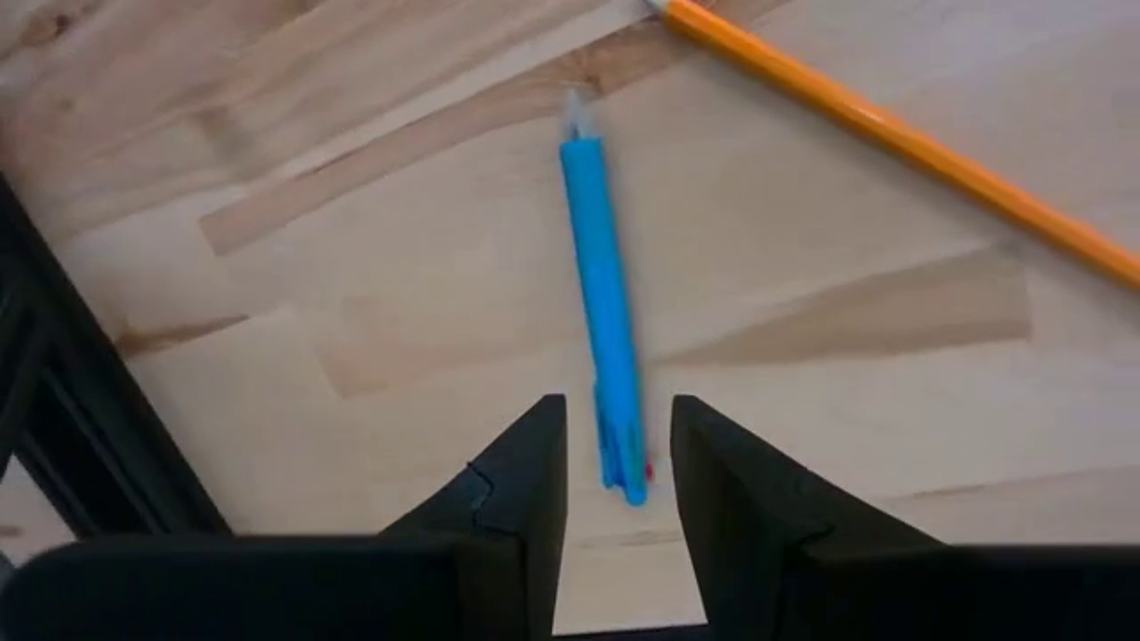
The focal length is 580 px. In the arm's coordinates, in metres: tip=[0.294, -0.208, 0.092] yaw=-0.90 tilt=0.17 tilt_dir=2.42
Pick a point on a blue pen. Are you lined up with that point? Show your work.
Blue pen: pixel (602, 300)
Spot straight below the gripper: (651, 280)
Offset right in the image ~ -0.015 m
Offset up in the image ~ -0.005 m
Image right, in the arm's axes = (cos(yaw), sin(yaw)) = (cos(-0.90), sin(-0.90)) = (0.622, -0.783)
Image up, in the arm's axes = (-sin(yaw), cos(yaw)) = (0.783, 0.622)
Move = offset right * image right + offset up * image up = -0.015 * (0.622, -0.783) + (-0.005) * (0.783, 0.622) = (-0.013, 0.009) m
New position = tip + move = (0.294, -0.208) + (-0.013, 0.009) = (0.281, -0.199) m
Length of the move = sqrt((-0.013)**2 + 0.009**2) = 0.016 m
Lined up (within 0.02 m)? 0.016 < 0.02, so yes
